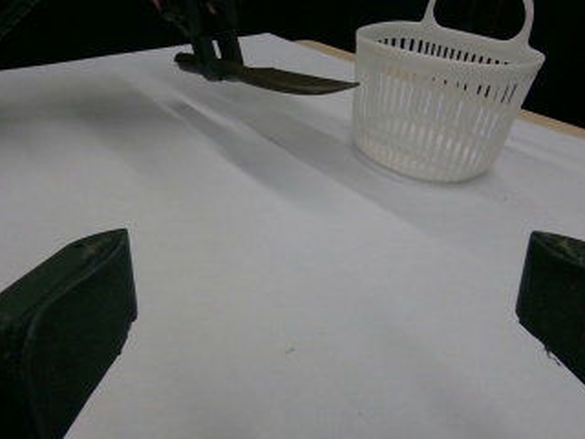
| the spot at (234, 222) depth value | 10.6 in |
| the spot at (346, 112)–the spot at (412, 180) distance | 5.6 in |
| measured distance the spot at (167, 353) to the spot at (558, 161) | 14.2 in |
| camera-to-spot at (558, 161) distance | 14.0 in |
